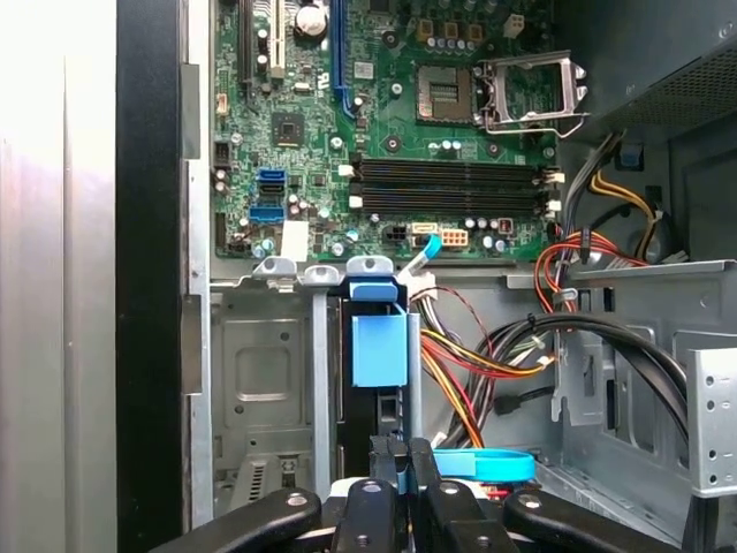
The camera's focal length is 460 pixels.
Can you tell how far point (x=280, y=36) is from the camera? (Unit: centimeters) Point (x=280, y=36) lies at roughly 29.2 centimeters from the camera.
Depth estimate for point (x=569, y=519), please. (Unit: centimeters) Relative to the camera, point (x=569, y=519) sits at a depth of 9.8 centimeters.
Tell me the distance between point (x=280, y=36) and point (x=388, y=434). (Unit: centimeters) The estimated distance from point (x=388, y=434) to point (x=280, y=36) is 25.6 centimeters.
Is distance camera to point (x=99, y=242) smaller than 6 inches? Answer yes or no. No.
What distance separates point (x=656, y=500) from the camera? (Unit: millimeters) In camera coordinates, point (x=656, y=500) has a depth of 245 millimeters.
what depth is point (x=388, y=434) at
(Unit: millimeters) Point (x=388, y=434) appears at a camera distance of 172 millimeters.
